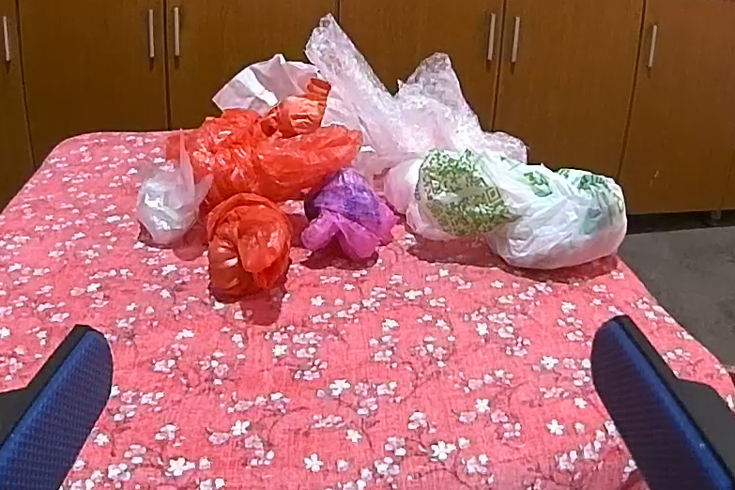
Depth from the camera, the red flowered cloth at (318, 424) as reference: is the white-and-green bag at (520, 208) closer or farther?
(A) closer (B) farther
B

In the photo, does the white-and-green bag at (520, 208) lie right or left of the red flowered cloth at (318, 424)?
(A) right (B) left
A

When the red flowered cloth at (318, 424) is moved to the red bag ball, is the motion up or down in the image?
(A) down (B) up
B

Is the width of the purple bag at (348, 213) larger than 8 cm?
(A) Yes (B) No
B

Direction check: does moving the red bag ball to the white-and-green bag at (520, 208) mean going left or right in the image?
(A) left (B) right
B

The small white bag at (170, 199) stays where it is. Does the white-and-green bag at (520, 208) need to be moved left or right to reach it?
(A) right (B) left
B

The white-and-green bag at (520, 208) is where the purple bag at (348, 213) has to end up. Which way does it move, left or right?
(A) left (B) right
B

